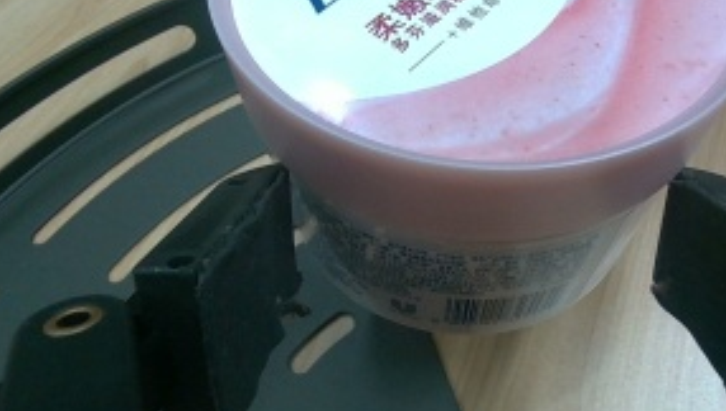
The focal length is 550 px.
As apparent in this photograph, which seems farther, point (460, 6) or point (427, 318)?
point (427, 318)

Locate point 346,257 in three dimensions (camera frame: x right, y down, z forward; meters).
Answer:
(-0.003, 0.009, 0.099)

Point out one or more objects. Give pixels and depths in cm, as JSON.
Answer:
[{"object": "tray", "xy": [79, 156], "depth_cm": 24.8}, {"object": "tub", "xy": [486, 31], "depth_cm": 7.5}]

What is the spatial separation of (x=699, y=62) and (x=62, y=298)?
21.8 cm

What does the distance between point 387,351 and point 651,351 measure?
84mm

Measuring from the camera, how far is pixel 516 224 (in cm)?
7.3

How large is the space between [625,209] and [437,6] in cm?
4.1

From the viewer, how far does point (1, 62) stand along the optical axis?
0.297m

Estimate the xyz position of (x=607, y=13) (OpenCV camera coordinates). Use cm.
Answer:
(3.5, -2.7, 7.4)

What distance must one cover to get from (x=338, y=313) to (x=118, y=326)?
0.417 feet

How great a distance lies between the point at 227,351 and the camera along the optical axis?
75 millimetres

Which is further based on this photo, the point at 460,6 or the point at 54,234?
the point at 54,234

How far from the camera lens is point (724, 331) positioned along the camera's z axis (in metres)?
0.077

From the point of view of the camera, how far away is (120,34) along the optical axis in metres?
0.238

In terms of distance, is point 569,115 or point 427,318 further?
point 427,318

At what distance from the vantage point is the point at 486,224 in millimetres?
74

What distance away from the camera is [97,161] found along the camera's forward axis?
0.245 metres

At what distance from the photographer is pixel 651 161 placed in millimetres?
68
